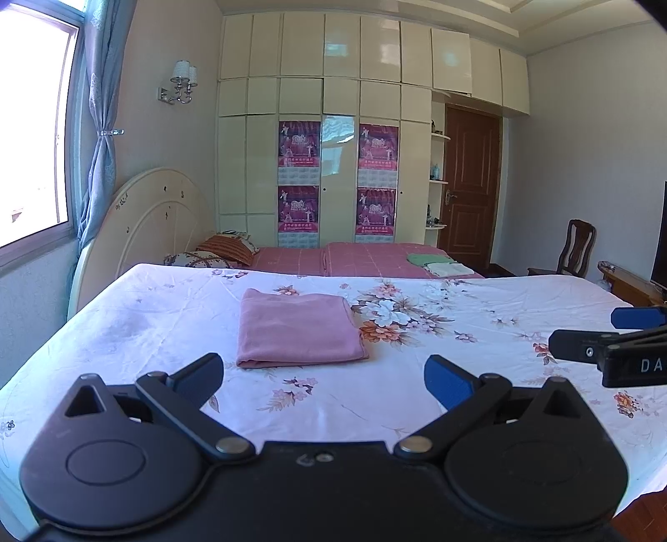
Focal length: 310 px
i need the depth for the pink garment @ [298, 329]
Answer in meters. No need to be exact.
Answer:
Roughly 0.60 m.
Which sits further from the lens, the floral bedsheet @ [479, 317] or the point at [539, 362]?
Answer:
The floral bedsheet @ [479, 317].
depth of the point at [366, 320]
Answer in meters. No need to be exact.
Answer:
Roughly 0.70 m.
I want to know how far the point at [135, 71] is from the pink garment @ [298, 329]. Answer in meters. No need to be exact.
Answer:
Roughly 1.55 m.
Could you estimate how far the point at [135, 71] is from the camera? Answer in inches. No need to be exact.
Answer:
Roughly 42 in.
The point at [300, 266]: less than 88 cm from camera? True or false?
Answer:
False.
